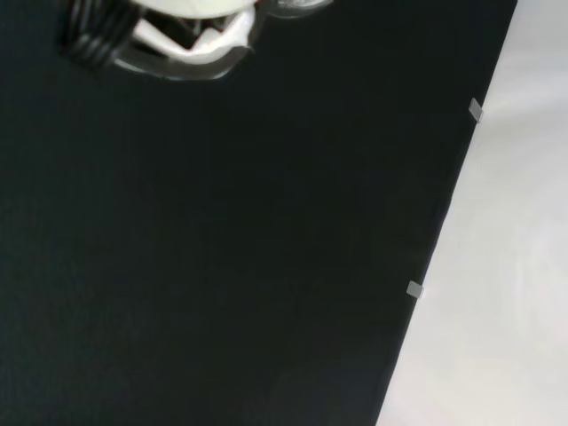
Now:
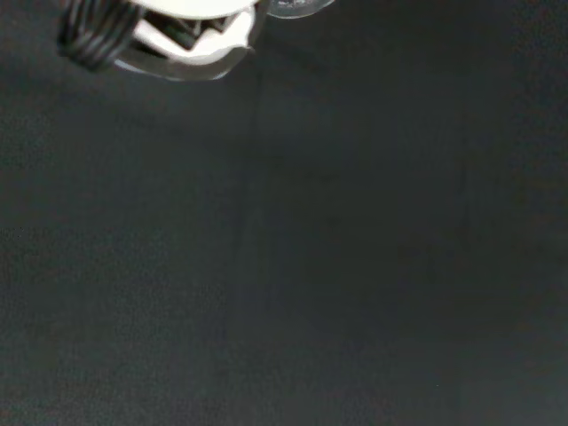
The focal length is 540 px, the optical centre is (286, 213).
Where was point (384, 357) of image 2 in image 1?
[240, 293]
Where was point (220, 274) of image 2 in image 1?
[123, 199]
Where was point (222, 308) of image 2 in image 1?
[118, 229]
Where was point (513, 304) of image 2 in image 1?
[348, 268]
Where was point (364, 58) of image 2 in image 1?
[298, 30]
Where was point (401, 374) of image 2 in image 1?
[249, 308]
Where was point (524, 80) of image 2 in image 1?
[416, 85]
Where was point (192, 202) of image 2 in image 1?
[114, 129]
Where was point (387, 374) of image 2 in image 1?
[238, 307]
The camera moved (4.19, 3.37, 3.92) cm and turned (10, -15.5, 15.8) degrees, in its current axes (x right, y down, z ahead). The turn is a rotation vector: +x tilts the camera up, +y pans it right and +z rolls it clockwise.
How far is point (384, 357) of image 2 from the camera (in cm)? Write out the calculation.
In image 1: (240, 293)
Lens distortion: small
Without the rotation = (240, 293) rotated by (-10, 15.5, -15.8) degrees = (426, 384)
Parallax in x = 426 - 384 = 42 px
Pixels from centre = 426 - 286 = 140 px
Depth = (focal length * move right - pixels from centre * move ahead) / parallax = (540 * 4.19 - 140 * 3.92) / 42 = (2262.6 - 548.8) / 42 = 1713.8 / 42 = 40.8 cm
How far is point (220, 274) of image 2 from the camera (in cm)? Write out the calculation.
In image 1: (123, 199)
Lens distortion: small
Without the rotation = (123, 199) rotated by (-10, 15.5, -15.8) degrees = (286, 316)
Parallax in x = 286 - 220 = 66 px
Pixels from centre = 286 - 286 = 0 px
Depth = (focal length * move right - pixels from centre * move ahead) / parallax = (540 * 4.19 - 0 * 3.92) / 66 = (2262.6 - 0) / 66 = 2262.6 / 66 = 34.3 cm
